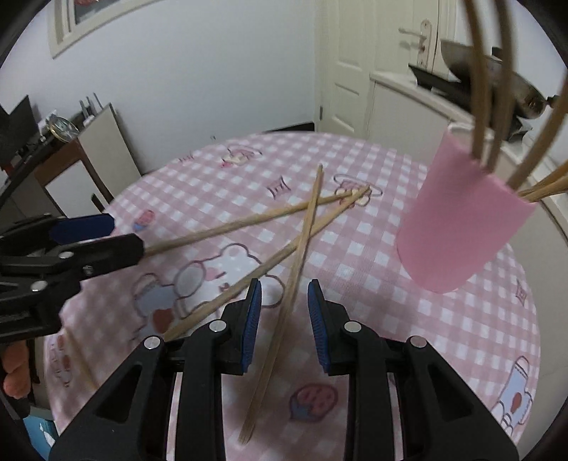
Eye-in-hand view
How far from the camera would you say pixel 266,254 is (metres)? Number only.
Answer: 0.176
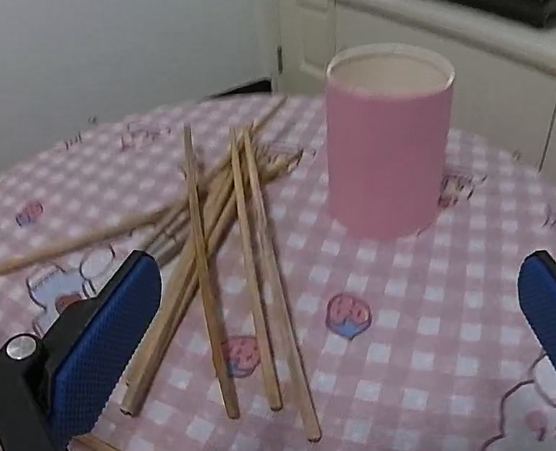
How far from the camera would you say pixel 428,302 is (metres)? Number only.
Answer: 0.254
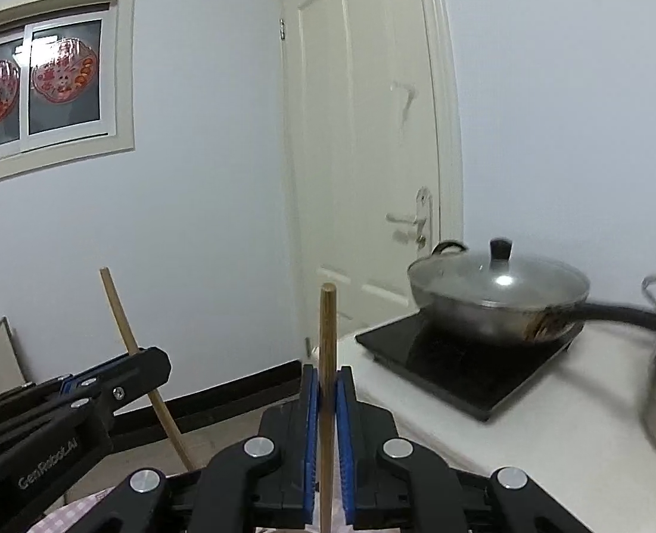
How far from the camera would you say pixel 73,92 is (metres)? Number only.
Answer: 1.194
